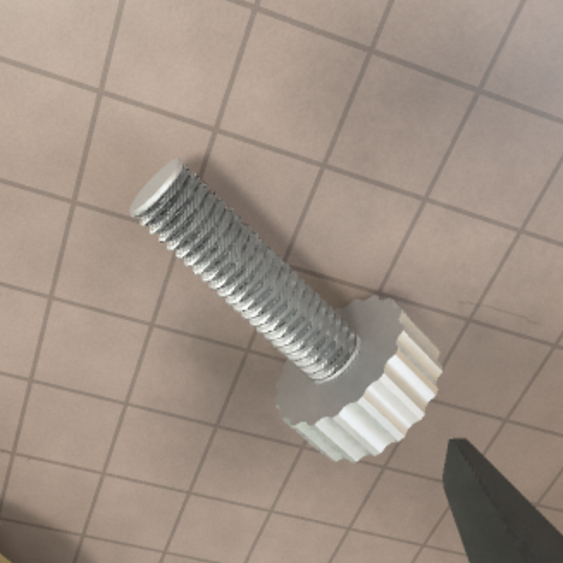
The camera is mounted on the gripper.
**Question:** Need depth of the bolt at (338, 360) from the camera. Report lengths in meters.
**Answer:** 0.199

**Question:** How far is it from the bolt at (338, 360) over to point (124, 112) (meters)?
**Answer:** 0.091

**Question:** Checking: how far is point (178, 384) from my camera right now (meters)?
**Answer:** 0.235

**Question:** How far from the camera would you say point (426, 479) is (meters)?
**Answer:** 0.265

